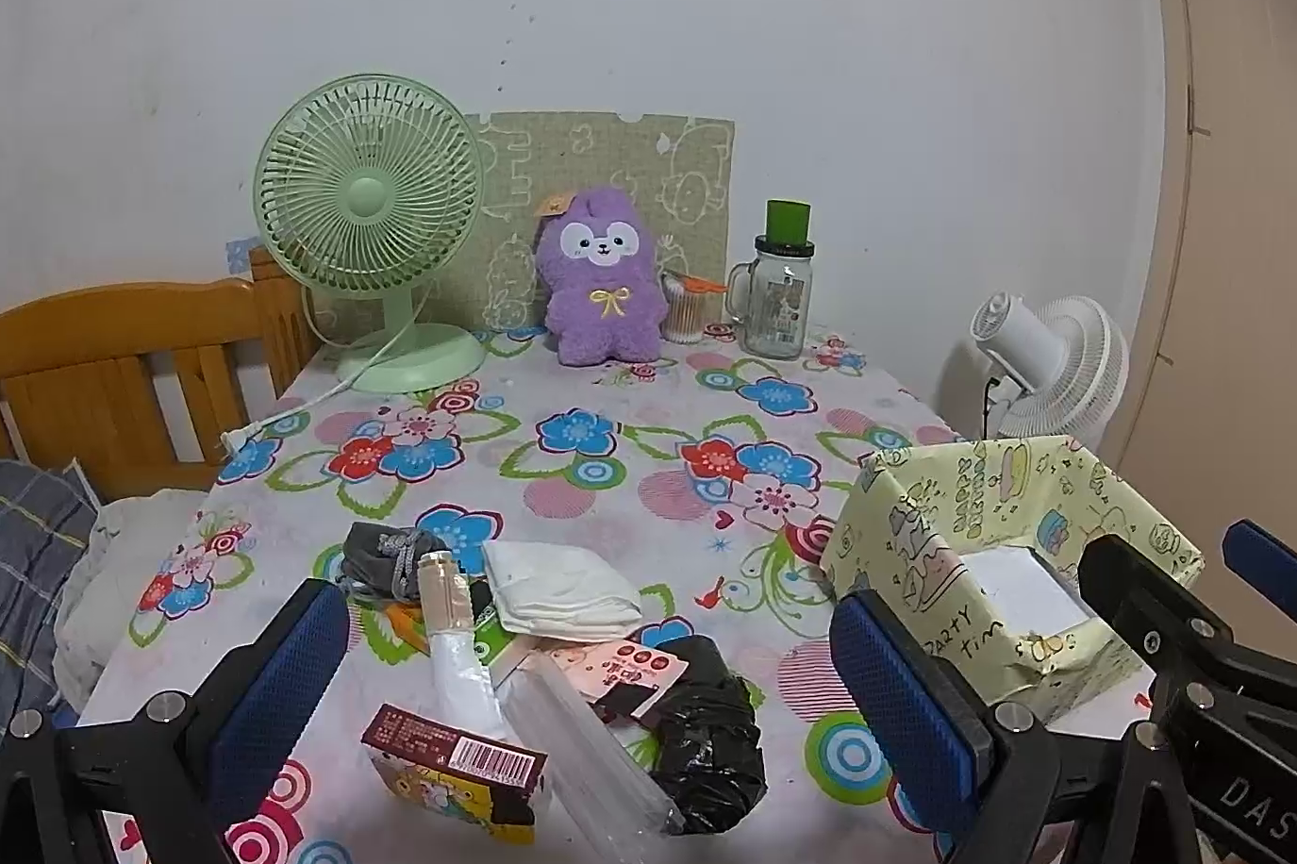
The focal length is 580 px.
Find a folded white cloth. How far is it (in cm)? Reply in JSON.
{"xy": [562, 590], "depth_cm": 28.3}
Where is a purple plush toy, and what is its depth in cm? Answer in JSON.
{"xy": [600, 279], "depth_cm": 62.9}
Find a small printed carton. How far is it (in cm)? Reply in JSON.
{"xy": [454, 774], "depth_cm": 18.4}
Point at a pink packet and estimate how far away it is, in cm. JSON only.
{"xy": [628, 671], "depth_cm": 25.4}
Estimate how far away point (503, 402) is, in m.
0.57
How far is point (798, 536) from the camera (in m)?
0.38
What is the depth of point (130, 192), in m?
0.58
